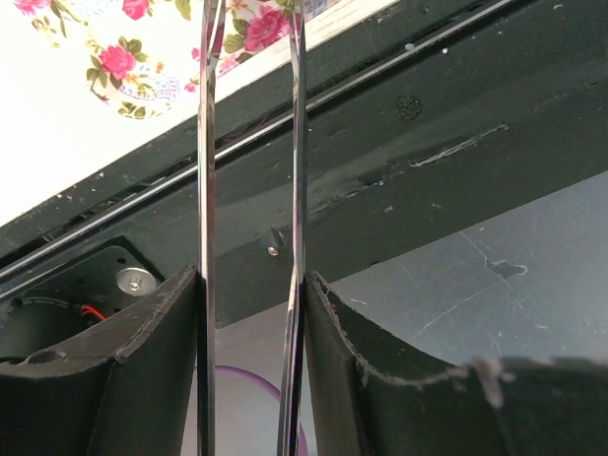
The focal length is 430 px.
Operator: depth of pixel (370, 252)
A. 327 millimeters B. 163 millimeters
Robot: A
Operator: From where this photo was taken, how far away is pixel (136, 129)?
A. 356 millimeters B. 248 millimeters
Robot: B
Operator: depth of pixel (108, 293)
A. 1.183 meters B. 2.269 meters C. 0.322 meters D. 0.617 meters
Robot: C
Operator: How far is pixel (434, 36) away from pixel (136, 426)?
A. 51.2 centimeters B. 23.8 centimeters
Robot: B
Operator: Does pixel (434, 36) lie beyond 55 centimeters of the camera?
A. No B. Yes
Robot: A
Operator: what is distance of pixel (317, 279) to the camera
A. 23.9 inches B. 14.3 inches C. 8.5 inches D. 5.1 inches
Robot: D
